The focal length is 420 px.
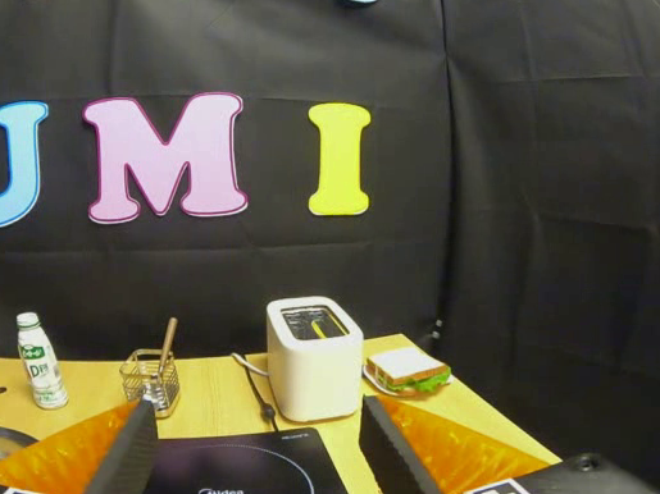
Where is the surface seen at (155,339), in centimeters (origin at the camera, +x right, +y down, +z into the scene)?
(-41.4, 26.4, 91.2)

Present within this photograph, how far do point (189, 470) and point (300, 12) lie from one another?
1.16 meters

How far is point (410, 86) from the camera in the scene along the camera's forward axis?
1.11 m

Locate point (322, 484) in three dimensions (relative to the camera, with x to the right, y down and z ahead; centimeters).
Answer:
(0.6, 31.0, 40.0)

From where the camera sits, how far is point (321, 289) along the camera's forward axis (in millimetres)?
1064

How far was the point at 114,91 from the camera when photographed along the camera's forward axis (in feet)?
2.52

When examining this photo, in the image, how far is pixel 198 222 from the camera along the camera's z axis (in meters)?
0.91

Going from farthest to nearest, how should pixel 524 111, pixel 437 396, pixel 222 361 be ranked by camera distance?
1. pixel 524 111
2. pixel 222 361
3. pixel 437 396

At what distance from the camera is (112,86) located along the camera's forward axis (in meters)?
0.76

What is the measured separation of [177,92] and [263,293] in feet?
1.93

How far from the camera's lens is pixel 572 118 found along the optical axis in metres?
0.87

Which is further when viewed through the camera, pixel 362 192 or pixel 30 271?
pixel 362 192

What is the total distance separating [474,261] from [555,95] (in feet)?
1.92

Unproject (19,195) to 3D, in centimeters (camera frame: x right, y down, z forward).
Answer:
(-68.3, -12.4, 71.6)

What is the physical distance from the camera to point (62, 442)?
94 millimetres

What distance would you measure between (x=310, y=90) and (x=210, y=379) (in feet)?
2.64

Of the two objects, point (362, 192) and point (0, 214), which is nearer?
point (0, 214)

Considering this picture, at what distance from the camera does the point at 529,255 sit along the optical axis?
1.02 meters

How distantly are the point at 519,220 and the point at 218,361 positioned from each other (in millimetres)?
858

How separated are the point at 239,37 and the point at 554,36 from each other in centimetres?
85.4

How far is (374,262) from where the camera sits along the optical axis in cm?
112.2

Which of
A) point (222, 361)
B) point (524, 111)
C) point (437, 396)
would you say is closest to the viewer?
point (437, 396)

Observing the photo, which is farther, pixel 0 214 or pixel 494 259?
pixel 494 259
